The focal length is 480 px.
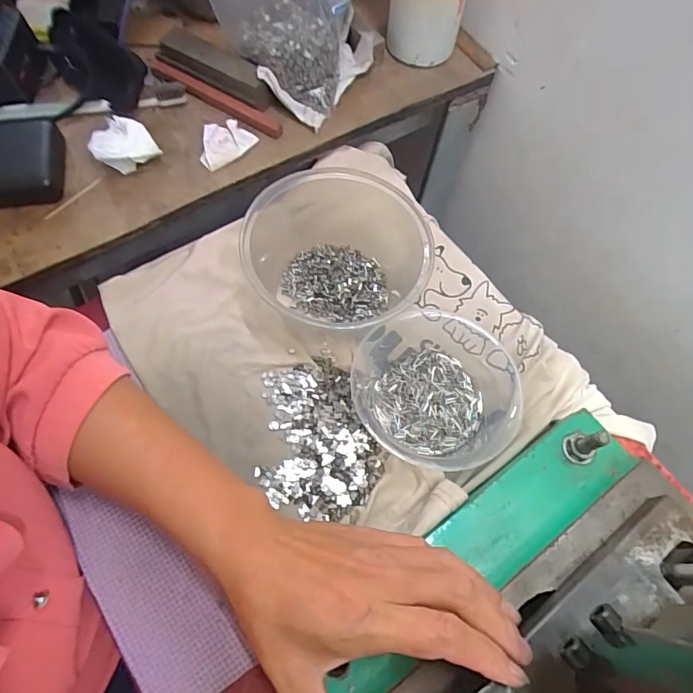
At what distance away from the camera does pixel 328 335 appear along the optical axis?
404 mm

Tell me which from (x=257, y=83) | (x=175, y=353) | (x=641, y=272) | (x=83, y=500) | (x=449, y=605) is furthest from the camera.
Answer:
(x=641, y=272)

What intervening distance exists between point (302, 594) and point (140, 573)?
0.529 ft

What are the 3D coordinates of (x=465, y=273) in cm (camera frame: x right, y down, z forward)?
(11.1, -6.8, 44.7)

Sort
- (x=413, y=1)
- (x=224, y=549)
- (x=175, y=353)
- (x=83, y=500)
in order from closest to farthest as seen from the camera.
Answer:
1. (x=224, y=549)
2. (x=83, y=500)
3. (x=175, y=353)
4. (x=413, y=1)

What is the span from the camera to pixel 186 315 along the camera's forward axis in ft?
1.321

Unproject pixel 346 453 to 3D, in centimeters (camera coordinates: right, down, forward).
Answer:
(0.0, 7.9, 35.5)

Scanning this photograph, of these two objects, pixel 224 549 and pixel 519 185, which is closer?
pixel 224 549

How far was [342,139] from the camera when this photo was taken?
0.465 metres

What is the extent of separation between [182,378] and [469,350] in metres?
0.241

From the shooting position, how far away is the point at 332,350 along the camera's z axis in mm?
403

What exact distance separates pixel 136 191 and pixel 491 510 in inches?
15.05

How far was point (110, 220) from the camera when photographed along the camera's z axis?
408mm

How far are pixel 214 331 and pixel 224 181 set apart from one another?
5.45 inches

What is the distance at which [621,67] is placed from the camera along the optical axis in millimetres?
436

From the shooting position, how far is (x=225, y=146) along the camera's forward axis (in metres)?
0.440

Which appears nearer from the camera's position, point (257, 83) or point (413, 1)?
point (257, 83)

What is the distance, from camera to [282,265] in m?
0.434

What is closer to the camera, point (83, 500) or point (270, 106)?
point (83, 500)

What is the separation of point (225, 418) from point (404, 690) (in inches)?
8.37

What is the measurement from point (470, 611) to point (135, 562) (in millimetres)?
233

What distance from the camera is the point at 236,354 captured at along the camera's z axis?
394 millimetres

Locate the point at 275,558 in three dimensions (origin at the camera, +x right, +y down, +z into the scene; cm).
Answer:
(-3.6, 10.8, 24.5)
